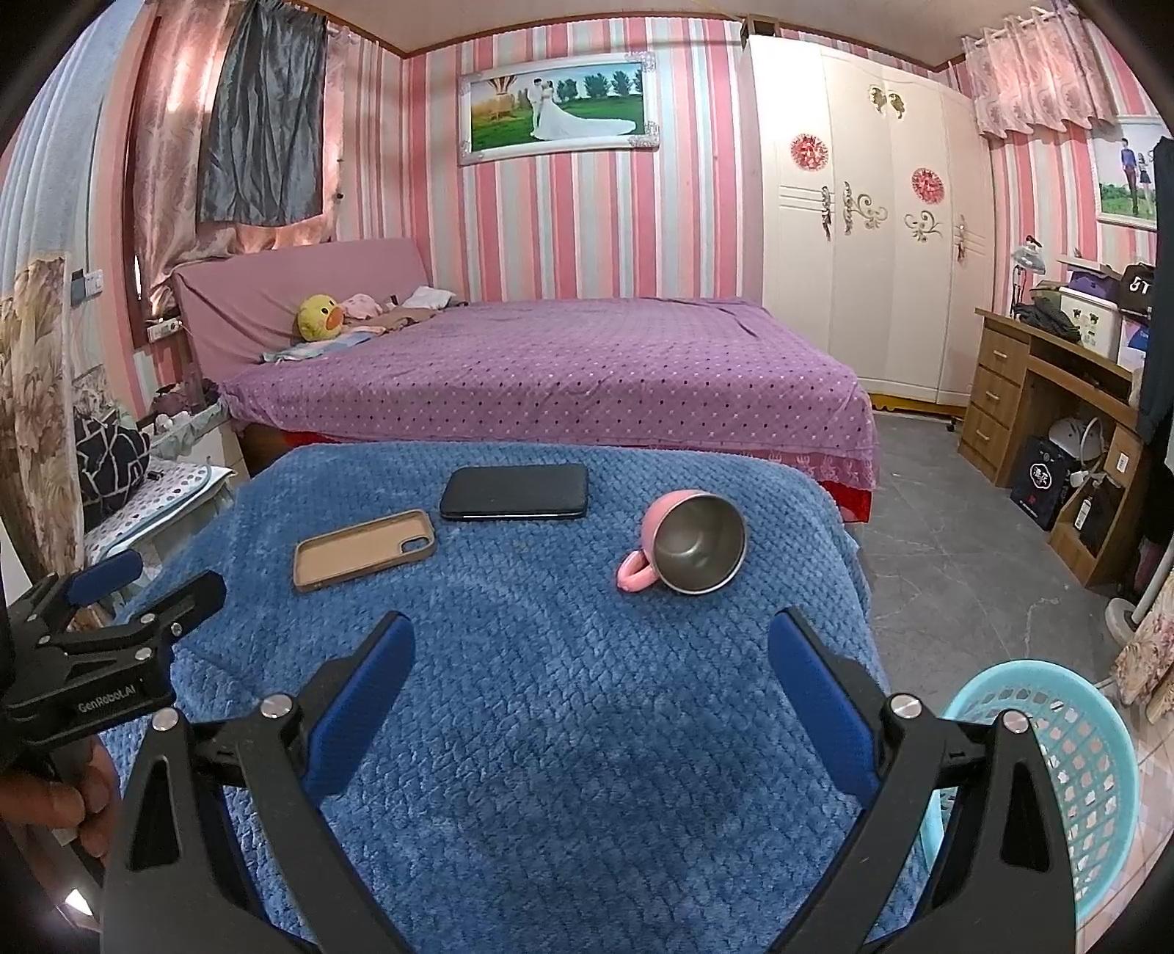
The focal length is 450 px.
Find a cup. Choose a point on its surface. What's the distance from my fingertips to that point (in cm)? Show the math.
Where the fingertips would meet: pixel (592, 607), depth ≈ 12.9 cm
Cup: pixel (690, 544), depth ≈ 36.2 cm
Forward = object depth - fingertip depth = 36.2 - 12.9 = 23.3 cm
Right of the fingertips ≈ 8.2 cm
Down from the fingertips ≈ 1.4 cm
Total distance = √(forward² + right² + down²) = √(23.3² + 8.2² + 1.4²) = 24.7 cm
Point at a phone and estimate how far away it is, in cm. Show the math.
Pixel: (516, 492)
Opposite edges: (442, 495), (588, 490)
Size in pixels = √((588 - 442)² + (495 - 490)²) = 146 px
Actual size ≈ 15.8 cm
Distance = focal length · actual size / size in pixels = 450 · 15.8 / 146 = 48.7 cm
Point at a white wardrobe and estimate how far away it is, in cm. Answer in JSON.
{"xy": [874, 221], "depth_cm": 176.6}
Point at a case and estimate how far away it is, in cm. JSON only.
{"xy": [364, 549], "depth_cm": 40.9}
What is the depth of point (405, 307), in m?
2.51
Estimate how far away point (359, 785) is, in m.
0.20
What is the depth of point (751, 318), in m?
1.72
